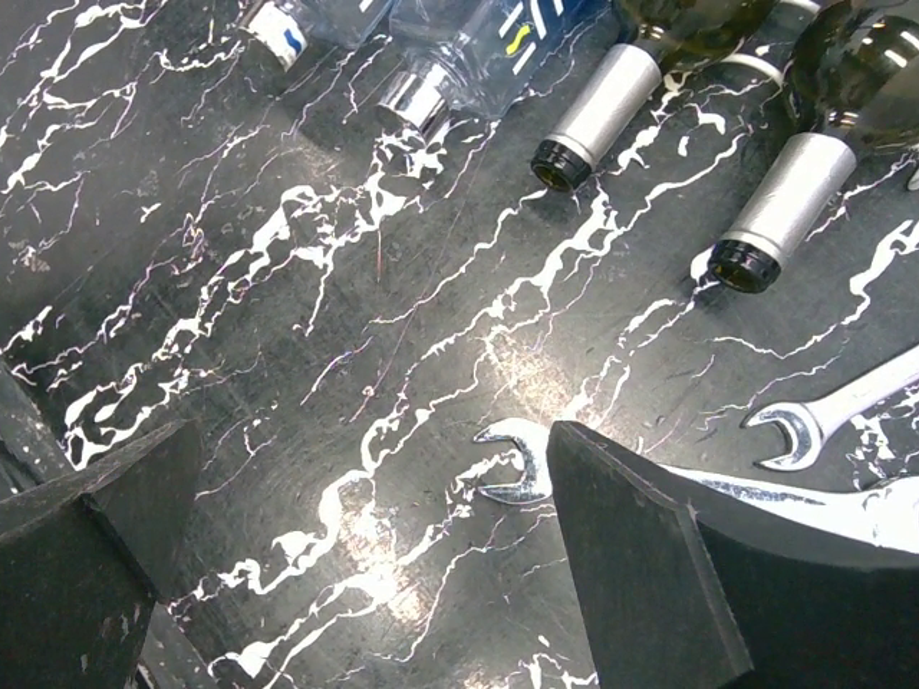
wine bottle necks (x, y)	(789, 190)
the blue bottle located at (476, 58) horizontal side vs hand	Right.
